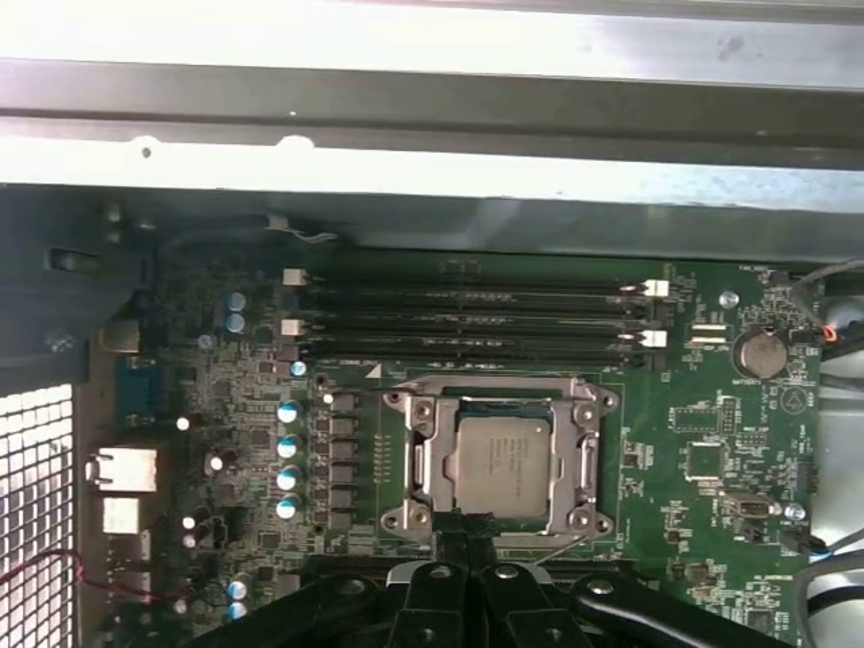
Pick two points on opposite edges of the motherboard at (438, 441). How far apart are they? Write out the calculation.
True size ≈ 28.7 cm
Opposite edges: (172, 437), (812, 447)
Size in the image = √((812 − 172)² + (447 − 437)²) = 640 px
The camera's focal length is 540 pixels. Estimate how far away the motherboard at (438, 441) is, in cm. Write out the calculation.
Depth = focal length × true size / size in the image = 540 × 28.7 / 640 = 24.2 cm
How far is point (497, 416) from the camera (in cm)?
23.3
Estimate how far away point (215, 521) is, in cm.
22.7
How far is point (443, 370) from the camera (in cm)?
23.7
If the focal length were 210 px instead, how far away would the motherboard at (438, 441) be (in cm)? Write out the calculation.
Depth = focal length × true size / size in the image = 210 × 28.7 / 640 = 9.4 cm
